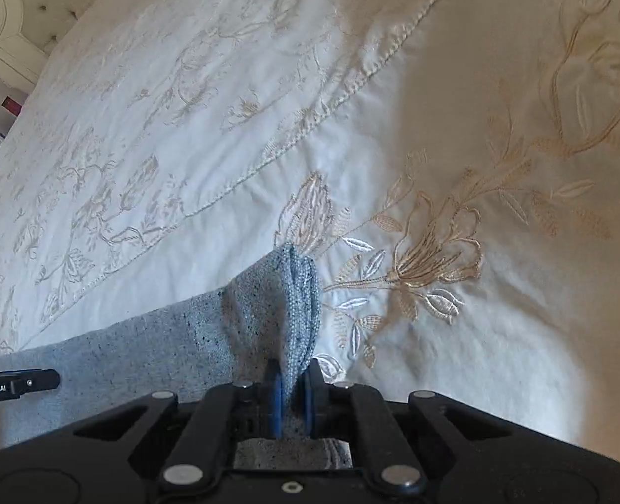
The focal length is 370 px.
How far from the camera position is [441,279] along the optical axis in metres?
0.158

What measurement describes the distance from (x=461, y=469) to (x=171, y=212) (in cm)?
29.5

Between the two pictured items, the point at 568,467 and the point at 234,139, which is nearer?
the point at 568,467

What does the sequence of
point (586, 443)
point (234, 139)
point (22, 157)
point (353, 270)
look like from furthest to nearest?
point (22, 157) > point (234, 139) > point (353, 270) > point (586, 443)

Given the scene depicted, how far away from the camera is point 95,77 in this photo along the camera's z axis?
70.0 cm

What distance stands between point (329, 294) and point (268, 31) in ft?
1.046

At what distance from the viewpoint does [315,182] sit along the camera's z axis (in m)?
0.230

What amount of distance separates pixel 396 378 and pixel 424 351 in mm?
17

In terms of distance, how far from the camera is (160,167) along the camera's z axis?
34.2 centimetres

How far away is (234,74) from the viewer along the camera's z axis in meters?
0.351

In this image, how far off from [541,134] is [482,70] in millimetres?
51

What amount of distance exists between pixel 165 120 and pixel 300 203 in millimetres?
251

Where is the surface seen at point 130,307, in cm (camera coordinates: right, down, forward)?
(-14.4, 4.3, 27.2)

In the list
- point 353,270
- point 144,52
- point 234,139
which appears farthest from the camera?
point 144,52

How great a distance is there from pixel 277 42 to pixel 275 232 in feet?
0.753

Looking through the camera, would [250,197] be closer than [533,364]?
No

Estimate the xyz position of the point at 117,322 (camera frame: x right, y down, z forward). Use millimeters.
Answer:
(-147, 52, 253)

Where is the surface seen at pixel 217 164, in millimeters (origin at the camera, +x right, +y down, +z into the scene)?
(-76, -74, 296)

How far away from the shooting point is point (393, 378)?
0.499 feet

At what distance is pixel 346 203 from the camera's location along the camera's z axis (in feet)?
0.697

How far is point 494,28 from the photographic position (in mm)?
144

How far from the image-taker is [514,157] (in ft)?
0.464
